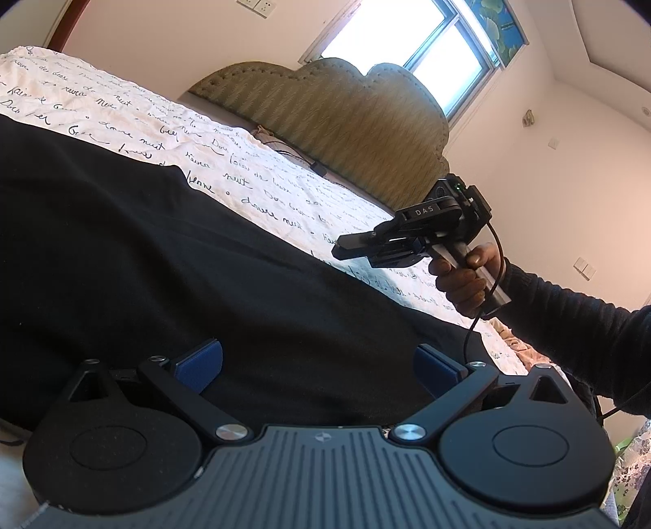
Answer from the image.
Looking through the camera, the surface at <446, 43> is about 1.46 meters away.
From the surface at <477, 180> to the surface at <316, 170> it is 1.72 meters.
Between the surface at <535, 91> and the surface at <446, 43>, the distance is 1.20 meters.
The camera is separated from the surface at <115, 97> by 0.32 meters.
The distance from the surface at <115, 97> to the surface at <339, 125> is 1.39 meters.
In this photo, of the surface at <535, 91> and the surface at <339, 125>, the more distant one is the surface at <535, 91>.
